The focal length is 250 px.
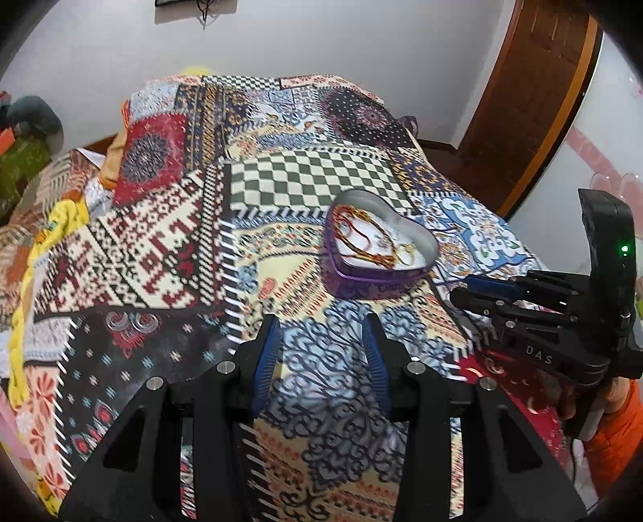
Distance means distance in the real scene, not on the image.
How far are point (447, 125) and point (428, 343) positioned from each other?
2207mm

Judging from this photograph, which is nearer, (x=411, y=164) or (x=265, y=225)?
(x=265, y=225)

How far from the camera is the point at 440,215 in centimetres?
28.4

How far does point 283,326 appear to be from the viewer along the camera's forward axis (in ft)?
0.497

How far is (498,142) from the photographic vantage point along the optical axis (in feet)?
4.596

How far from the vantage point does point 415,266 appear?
18.3cm

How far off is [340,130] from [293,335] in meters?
0.549

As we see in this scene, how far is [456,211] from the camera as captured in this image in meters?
0.291

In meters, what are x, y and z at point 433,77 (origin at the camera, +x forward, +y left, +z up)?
(1.292, -0.798, 1.308)

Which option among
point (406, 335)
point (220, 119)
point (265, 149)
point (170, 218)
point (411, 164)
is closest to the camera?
point (406, 335)

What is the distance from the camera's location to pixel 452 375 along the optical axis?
13.8cm

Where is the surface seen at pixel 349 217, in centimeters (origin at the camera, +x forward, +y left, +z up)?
(20.3, -2.2, 3.4)

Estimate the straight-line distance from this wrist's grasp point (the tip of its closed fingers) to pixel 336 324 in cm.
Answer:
3.3

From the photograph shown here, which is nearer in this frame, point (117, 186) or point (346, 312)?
point (346, 312)

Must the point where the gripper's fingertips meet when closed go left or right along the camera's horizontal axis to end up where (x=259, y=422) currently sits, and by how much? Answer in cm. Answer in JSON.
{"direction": "left", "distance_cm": 3.6}

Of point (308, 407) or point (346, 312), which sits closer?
point (308, 407)

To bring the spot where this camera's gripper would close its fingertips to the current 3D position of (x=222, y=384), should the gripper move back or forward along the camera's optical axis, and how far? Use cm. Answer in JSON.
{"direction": "back", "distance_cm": 6.1}

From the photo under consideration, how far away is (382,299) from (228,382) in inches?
5.38

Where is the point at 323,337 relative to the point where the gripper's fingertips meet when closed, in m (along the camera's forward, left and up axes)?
(0.021, -0.001, -0.015)

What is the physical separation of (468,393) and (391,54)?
68.00 inches

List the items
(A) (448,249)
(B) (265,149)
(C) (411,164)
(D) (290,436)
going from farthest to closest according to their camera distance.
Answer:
1. (B) (265,149)
2. (C) (411,164)
3. (A) (448,249)
4. (D) (290,436)

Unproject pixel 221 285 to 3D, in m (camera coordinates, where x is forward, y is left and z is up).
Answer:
(0.175, 0.076, -0.020)

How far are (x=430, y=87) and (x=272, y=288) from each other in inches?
76.18

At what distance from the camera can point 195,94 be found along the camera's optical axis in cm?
43.2

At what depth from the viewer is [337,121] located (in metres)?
0.570

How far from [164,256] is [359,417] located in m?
0.188

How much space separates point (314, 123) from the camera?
1.753 ft
